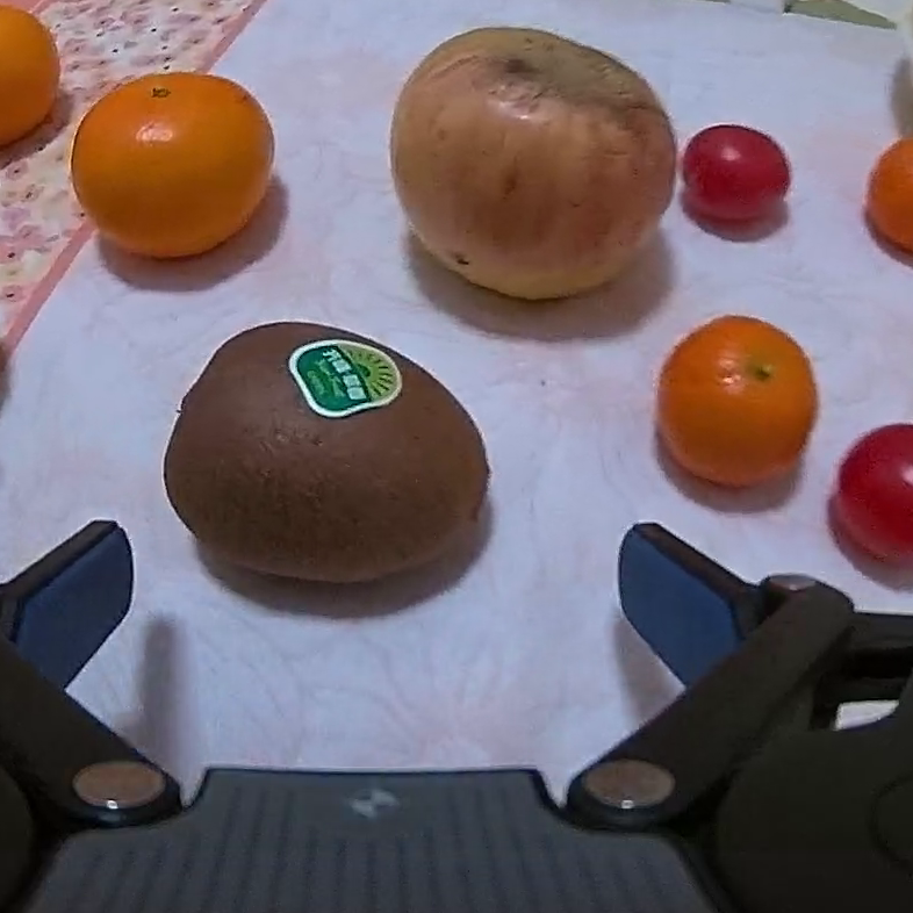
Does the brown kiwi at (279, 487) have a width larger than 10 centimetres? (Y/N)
N
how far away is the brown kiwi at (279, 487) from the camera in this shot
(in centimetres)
~15.7 centimetres
